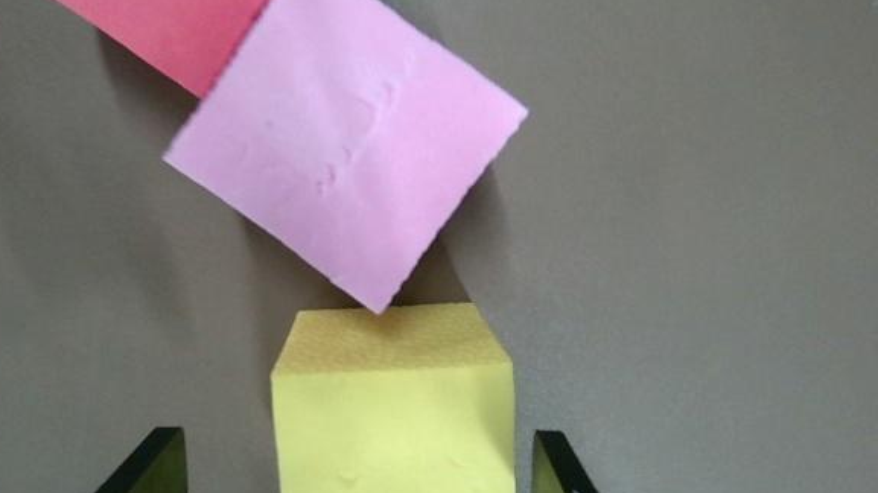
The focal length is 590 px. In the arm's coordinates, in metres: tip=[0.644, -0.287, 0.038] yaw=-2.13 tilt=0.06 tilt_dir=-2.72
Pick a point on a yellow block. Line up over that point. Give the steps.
Yellow block: pixel (393, 402)
Spot straight below the gripper: (358, 463)
Gap right in the picture ≈ 0.009 m
Gap up in the picture ≈ 0.023 m
Picture right, in the arm's axes = (cos(yaw), sin(yaw)) = (cos(-2.13), sin(-2.13)) = (-0.531, -0.848)
Picture up, in the arm's axes = (-sin(yaw), cos(yaw)) = (0.848, -0.531)
Move = gap right × picture right + gap up × picture up = 0.009 × (-0.531, -0.848) + 0.023 × (0.848, -0.531) = (0.015, -0.020) m
Goal = tip + move = (0.644, -0.287) + (0.015, -0.020) = (0.659, -0.307) m
Distance to move = √(0.015² + (-0.020)²) = 0.025 m
Lined up already (within 0.02 m)? 0.025 ≥ 0.02, so no
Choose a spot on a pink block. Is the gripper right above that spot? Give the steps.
Pink block: pixel (346, 131)
Spot straight below the gripper: (358, 463)
Gap right in the picture ≈ 0.000 m
Gap up in the picture ≈ 0.089 m
Picture right, in the arm's axes = (cos(yaw), sin(yaw)) = (cos(-2.13), sin(-2.13)) = (-0.531, -0.848)
Picture up, in the arm's axes = (-sin(yaw), cos(yaw)) = (0.848, -0.531)
Move = gap right × picture right + gap up × picture up = 0.000 × (-0.531, -0.848) + 0.089 × (0.848, -0.531) = (0.075, -0.047) m
Goal = tip + move = (0.644, -0.287) + (0.075, -0.047) = (0.719, -0.334) m
Distance to move = √(0.075² + (-0.047)²) = 0.089 m
Lined up (within 0.02 m)? 0.089 ≥ 0.02, so no
